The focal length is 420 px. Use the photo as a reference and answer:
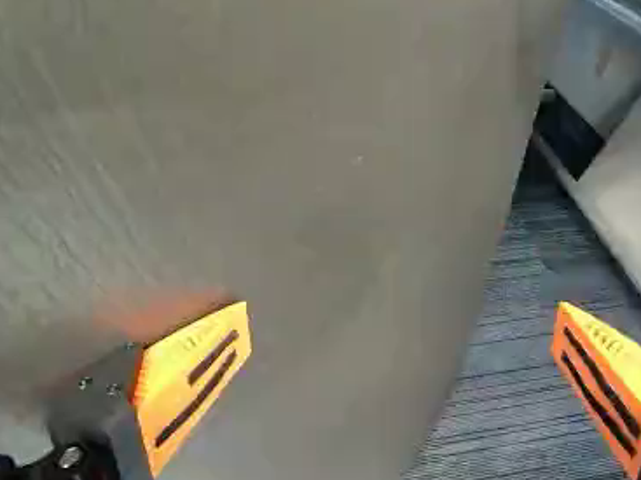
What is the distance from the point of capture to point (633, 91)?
4.106 feet

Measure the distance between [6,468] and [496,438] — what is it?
1.022m

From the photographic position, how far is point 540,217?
137.0 centimetres

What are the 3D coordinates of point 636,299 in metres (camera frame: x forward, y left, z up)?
(1.114, -0.938, -0.180)

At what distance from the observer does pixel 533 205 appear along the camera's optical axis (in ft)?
4.641

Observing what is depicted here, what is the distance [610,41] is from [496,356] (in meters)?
1.236

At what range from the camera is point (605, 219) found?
49.53 inches

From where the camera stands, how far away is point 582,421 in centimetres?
92.7

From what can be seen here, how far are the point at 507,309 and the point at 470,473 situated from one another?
1.483 feet

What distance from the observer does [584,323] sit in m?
0.144

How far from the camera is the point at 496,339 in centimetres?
108.8

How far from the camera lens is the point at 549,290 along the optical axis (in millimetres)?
1171

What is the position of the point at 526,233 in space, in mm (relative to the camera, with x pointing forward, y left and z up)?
(1328, -701, 24)

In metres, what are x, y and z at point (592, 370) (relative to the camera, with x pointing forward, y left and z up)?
(0.137, -0.097, -0.047)

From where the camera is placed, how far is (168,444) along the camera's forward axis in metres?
0.148
